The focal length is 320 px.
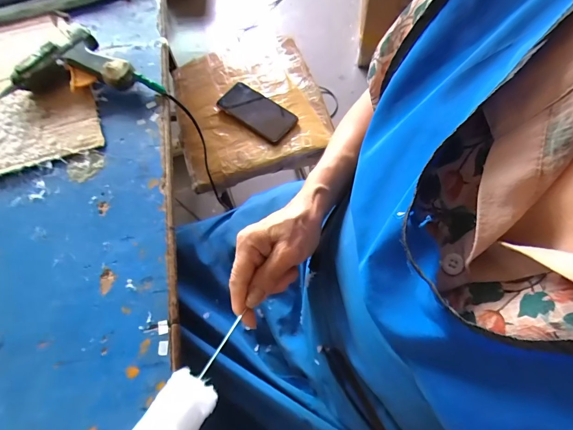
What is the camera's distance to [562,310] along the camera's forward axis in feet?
0.422

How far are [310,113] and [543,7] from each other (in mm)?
531

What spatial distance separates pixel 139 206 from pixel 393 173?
0.279 metres

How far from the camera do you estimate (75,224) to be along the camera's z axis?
0.355 meters

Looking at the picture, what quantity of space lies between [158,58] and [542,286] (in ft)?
1.655

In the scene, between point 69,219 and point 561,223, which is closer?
point 561,223

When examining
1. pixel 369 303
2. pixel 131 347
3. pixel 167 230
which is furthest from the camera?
pixel 167 230

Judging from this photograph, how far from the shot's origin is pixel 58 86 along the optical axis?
0.426 m

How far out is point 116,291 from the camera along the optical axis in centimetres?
32.2

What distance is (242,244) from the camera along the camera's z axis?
27.7cm

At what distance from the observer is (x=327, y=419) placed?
0.312 metres

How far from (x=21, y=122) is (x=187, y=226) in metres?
0.227

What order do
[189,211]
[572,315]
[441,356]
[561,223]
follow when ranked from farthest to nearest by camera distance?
[189,211] > [441,356] > [561,223] > [572,315]

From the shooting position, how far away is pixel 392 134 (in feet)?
0.744

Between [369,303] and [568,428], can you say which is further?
[369,303]

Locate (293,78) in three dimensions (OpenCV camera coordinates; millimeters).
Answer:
(17, -299, 705)

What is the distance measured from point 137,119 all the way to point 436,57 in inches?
13.95

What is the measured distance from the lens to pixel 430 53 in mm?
205

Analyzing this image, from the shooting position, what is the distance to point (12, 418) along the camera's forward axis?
0.280 metres

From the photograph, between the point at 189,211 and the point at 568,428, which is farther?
the point at 189,211

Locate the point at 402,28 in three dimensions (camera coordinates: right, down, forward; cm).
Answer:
(11.1, -17.7, 30.1)

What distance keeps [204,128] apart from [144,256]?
0.415 m

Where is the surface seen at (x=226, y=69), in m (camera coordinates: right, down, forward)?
(-0.134, -0.330, 0.738)
